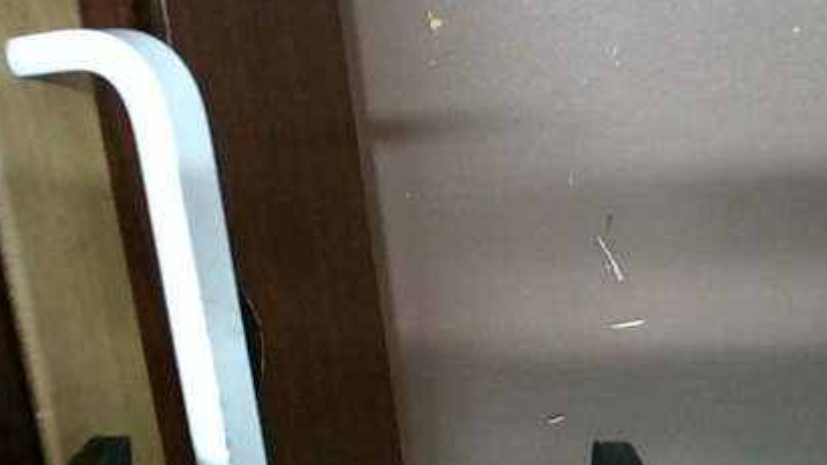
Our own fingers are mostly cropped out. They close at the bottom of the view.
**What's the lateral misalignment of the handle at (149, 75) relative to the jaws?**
3.5 centimeters left

